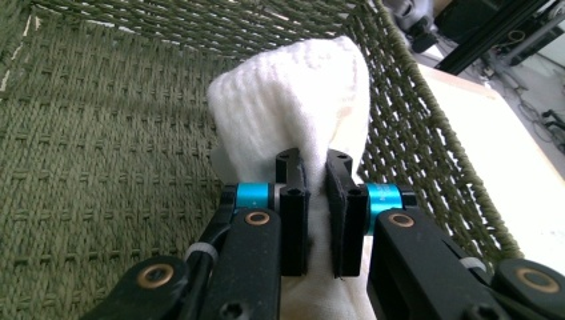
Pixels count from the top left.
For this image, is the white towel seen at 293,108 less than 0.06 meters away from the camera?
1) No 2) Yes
1
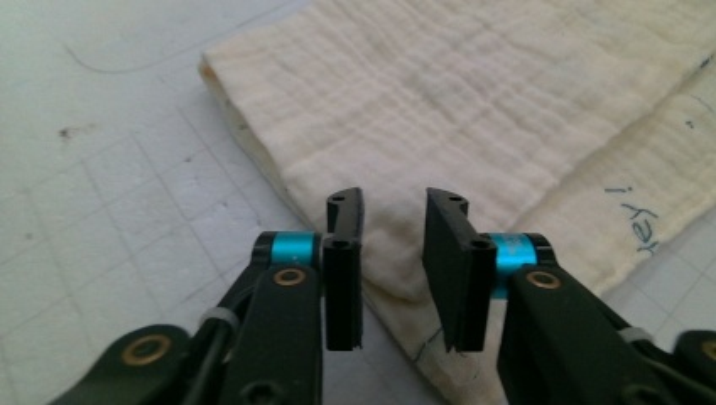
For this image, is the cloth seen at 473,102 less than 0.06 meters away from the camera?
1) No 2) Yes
1
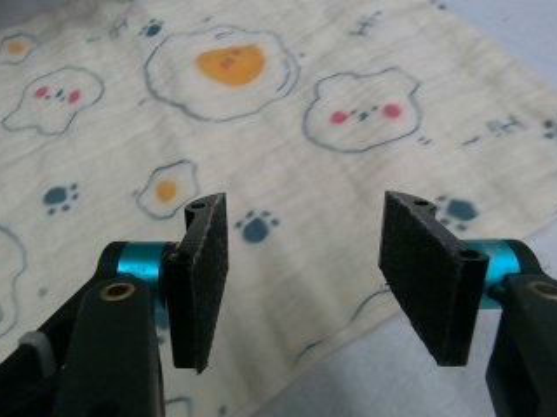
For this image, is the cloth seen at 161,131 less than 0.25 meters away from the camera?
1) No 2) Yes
2
